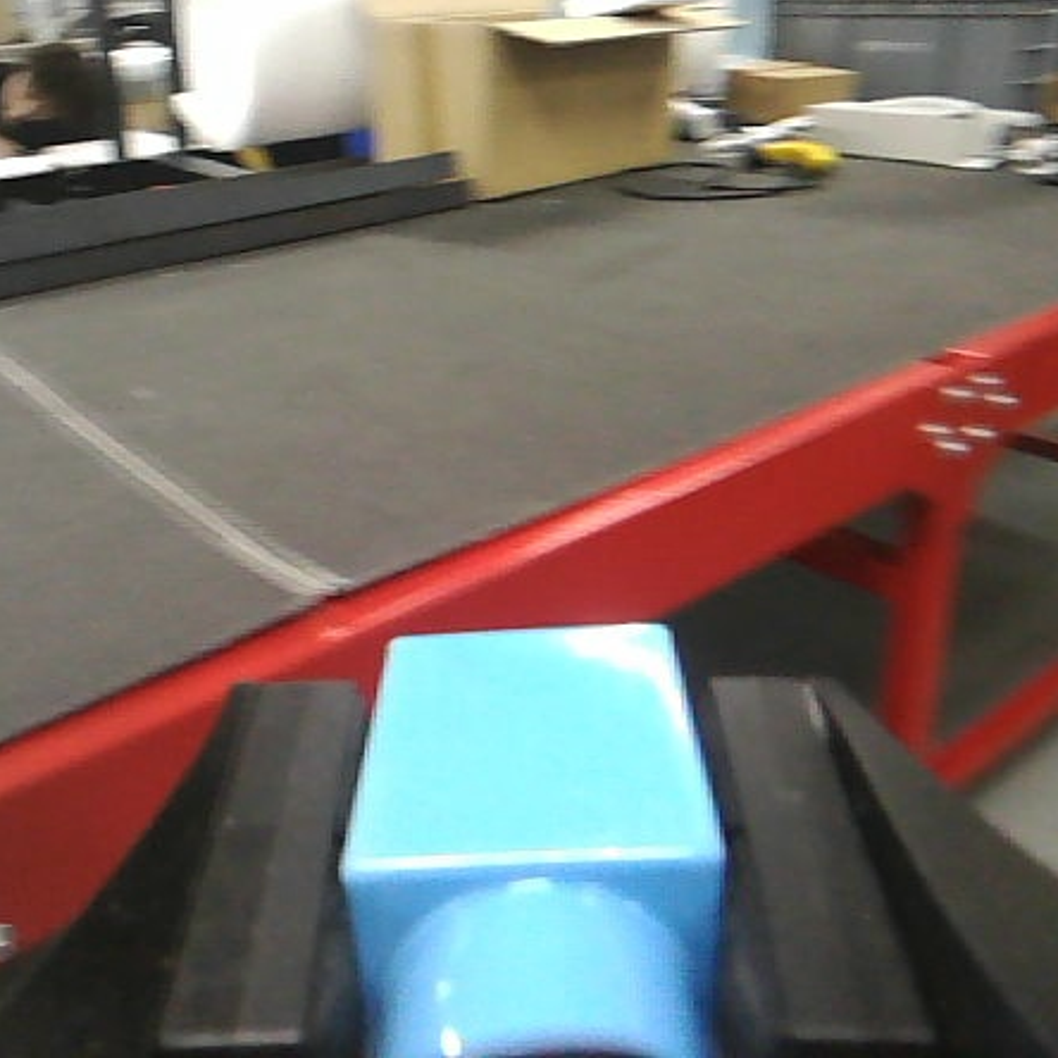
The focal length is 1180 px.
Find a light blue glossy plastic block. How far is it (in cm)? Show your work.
Position in the image: (534, 854)
Endpoints: (349, 841), (720, 841)
Apparent size = 720 - 349 = 371 px
True size ~ 2.8 cm
Depth = focal length * true size / apparent size = 1180 * 2.8 / 371 = 8.9 cm
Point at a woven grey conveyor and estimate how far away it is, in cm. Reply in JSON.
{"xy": [380, 396], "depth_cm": 103.1}
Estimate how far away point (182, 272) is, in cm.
143.1
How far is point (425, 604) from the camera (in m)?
0.70
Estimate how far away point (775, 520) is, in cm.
91.5
